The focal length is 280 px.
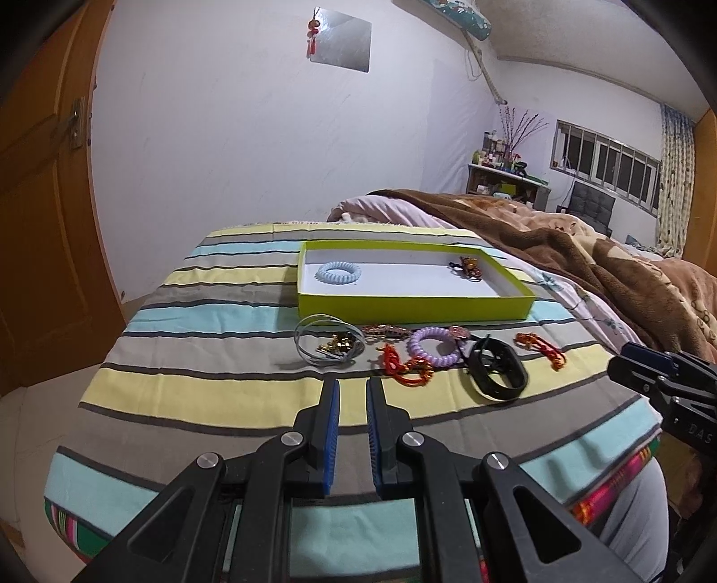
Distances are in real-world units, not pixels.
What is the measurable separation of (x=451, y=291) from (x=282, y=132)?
1.272 meters

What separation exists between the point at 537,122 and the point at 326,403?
3.084 metres

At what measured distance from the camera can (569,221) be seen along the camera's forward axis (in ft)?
3.141

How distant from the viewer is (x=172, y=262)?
1123 millimetres

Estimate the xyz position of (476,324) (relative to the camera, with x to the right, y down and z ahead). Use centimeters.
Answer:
(13.5, 1.2, 28.7)

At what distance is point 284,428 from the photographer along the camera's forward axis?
0.169 metres

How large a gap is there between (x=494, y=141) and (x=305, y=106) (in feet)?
6.700

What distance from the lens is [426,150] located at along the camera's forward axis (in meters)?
1.776

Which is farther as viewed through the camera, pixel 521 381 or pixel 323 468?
pixel 521 381

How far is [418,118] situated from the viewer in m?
1.555

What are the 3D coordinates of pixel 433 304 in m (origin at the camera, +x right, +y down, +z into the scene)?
(0.079, -0.009, 0.271)

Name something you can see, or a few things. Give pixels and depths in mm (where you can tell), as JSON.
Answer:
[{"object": "black band", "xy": [498, 368]}, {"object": "striped cloth", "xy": [224, 341], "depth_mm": 236}, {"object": "purple spiral tie", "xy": [433, 345]}, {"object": "light-blue spiral hair tie", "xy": [339, 271]}, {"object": "lime-green tray", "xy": [417, 310], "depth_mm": 272}]

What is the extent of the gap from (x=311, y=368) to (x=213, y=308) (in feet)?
0.464

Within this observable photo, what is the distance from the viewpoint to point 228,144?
100.5 centimetres

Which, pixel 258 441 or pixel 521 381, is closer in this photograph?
pixel 258 441

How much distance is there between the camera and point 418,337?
0.255 m

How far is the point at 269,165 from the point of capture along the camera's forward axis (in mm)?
1188

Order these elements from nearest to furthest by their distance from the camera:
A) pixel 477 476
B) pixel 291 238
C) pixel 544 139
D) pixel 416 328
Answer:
pixel 477 476 < pixel 416 328 < pixel 291 238 < pixel 544 139
